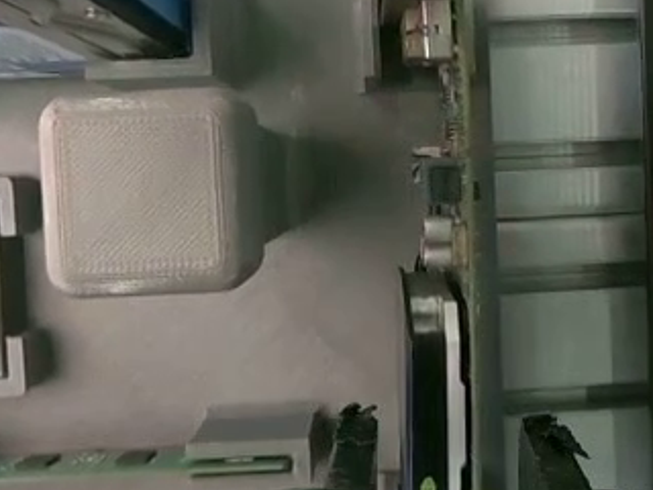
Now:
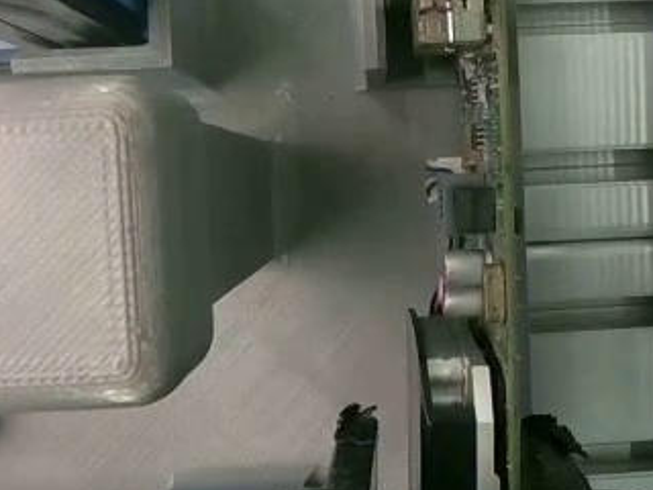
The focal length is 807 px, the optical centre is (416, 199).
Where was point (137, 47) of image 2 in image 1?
[184, 59]
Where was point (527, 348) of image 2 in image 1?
[496, 302]
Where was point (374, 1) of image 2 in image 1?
[371, 21]
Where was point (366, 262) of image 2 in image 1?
[364, 234]
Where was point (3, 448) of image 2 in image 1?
[67, 385]
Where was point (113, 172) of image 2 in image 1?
[212, 145]
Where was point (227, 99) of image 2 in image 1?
[250, 99]
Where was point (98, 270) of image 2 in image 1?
[203, 204]
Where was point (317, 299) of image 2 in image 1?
[324, 264]
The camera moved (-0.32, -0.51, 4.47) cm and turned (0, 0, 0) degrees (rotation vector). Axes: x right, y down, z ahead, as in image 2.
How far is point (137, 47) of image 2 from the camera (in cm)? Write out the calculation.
Match in image 1: (184, 59)
Lens distortion: small
Without the rotation = (184, 59) rotated by (0, 0, 0) degrees = (184, 59)
Shift in x = 184 - 137 = 47 px
Pixels from centre = 184 - 416 = -232 px
Depth = (focal length · move right - pixels from centre · move ahead) / shift = (807 · (-0.32) - (-232) · 4.47) / 47 = (-258.24 - (-1037.04)) / 47 = 778.8 / 47 = 16.6 cm
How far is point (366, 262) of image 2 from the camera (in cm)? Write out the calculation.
Match in image 1: (364, 234)
Lens distortion: small
Without the rotation = (364, 234) rotated by (0, 0, 0) degrees = (364, 234)
Shift in y = 234 - 262 = -28 px
Pixels from centre = 234 - 199 = 35 px
Depth = (focal length · move down - pixels from centre · move ahead) / shift = (807 · (-0.51) - 35 · 4.47) / (-28) = (-411.57 - 156.45) / (-28) = -568.02 / (-28) = 20.3 cm
